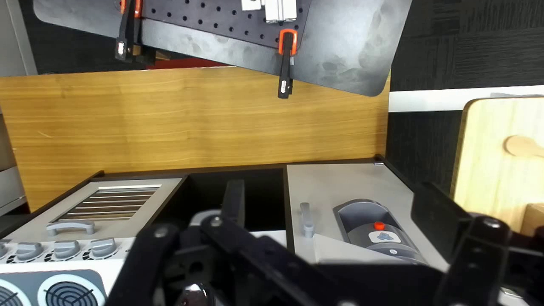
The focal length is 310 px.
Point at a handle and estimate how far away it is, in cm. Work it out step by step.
Pixel: (78, 223)
Edges: (46, 228), (94, 227)
Span in the image = √((94 − 46)² + (228 − 227)²) = 48 px
Physical span ≈ 9.8 cm
Depth = focal length × physical span / span in the image = 310 × 9.8 / 48 = 63.3 cm
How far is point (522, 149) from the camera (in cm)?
62.0
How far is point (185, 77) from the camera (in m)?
0.937
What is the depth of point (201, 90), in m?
0.949
